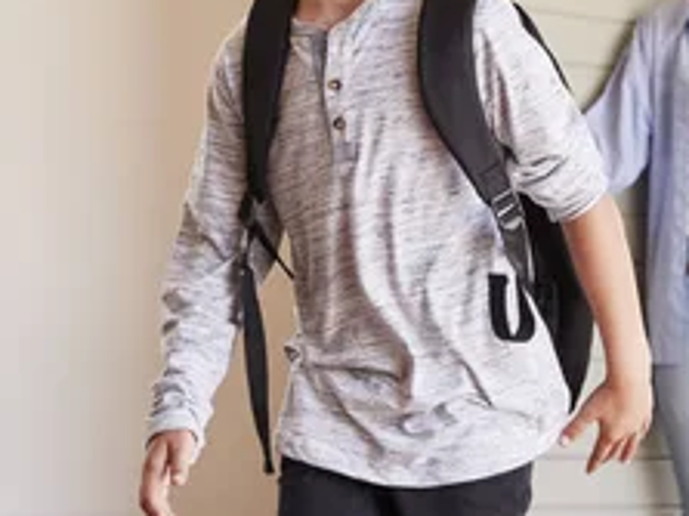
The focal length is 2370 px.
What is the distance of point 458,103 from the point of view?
2.27 metres

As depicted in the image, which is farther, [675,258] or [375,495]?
[675,258]

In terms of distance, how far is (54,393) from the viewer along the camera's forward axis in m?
4.57

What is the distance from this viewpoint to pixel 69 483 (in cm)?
458

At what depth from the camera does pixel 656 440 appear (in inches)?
166

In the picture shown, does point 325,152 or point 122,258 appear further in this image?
point 122,258

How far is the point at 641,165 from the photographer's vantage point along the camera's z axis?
162 inches

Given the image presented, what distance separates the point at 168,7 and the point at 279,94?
98.8 inches

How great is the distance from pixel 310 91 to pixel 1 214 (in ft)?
7.31

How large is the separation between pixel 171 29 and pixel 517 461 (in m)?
2.67

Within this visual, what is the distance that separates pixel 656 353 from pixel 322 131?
1.83 meters

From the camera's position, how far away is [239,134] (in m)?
2.42

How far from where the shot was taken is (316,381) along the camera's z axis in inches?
90.8

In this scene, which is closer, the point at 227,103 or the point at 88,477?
the point at 227,103

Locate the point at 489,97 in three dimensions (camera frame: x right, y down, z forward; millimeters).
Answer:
(142, -157, 2310)

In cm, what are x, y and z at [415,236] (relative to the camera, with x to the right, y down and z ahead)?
(7, -2, 230)

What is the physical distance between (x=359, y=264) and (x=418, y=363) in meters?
0.12

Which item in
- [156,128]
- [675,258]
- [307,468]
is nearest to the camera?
[307,468]

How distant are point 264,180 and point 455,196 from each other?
7.8 inches

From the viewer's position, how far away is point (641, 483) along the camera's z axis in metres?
4.23

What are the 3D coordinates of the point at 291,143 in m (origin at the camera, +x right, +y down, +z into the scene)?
(-0.05, -0.11, 2.36)

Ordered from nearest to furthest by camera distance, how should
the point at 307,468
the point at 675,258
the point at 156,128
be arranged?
1. the point at 307,468
2. the point at 675,258
3. the point at 156,128

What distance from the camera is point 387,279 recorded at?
7.53 feet
